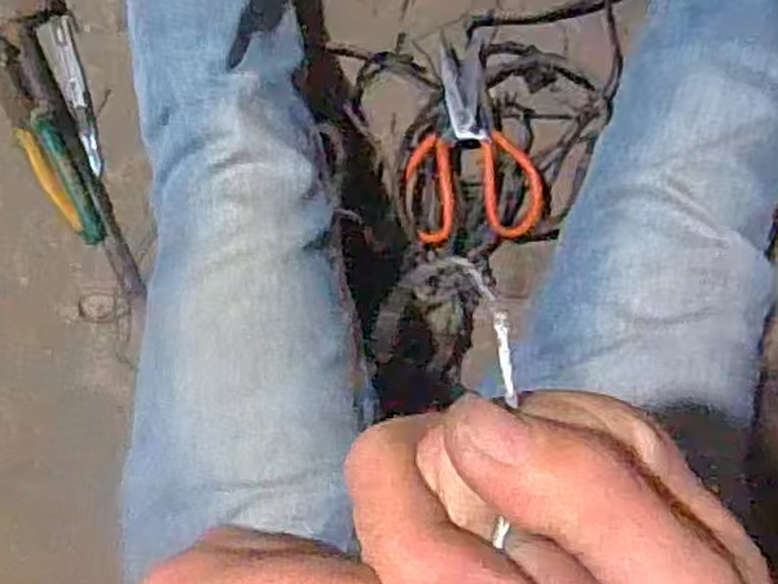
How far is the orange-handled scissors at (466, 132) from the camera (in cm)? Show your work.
Opposite edges: (442, 40), (442, 247)
Physical size across the line of sight: about 18.7 cm
Size in the image = 247 - 40 = 207 px
Focal length: about 810 px
Depth = focal length * physical size / size in the image = 810 * 18.7 / 207 = 73.2 cm
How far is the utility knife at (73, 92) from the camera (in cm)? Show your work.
Opposite edges: (54, 14), (94, 176)
Physical size across the line of sight: about 16.0 cm
Size in the image = sqrt((94 - 54)^2 + (176 - 14)^2) = 167 px
Depth = focal length * physical size / size in the image = 810 * 16.0 / 167 = 77.6 cm
